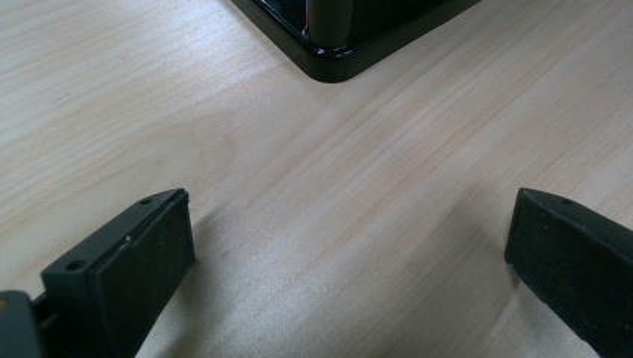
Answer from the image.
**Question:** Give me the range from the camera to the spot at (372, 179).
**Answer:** 10.8 centimeters

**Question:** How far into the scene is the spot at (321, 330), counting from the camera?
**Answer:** 8.8 centimeters

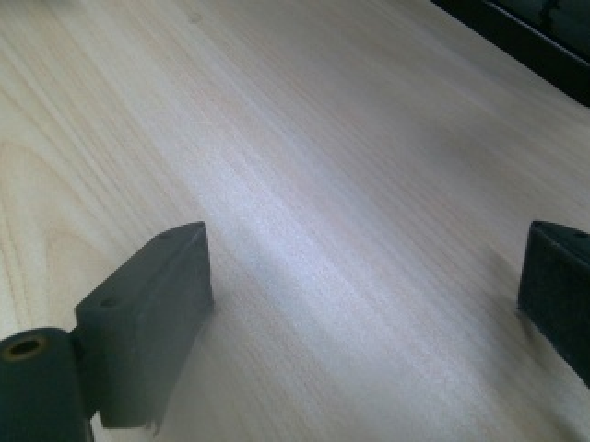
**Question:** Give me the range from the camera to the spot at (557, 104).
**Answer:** 12.7 centimeters

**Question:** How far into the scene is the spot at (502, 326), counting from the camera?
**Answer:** 9.5 centimeters

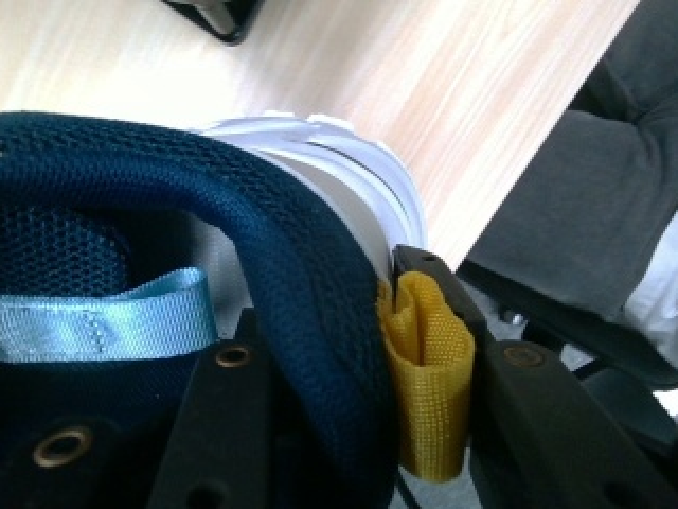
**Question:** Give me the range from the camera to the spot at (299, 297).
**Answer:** 7.0 centimeters

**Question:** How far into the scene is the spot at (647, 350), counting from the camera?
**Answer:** 56.2 centimeters

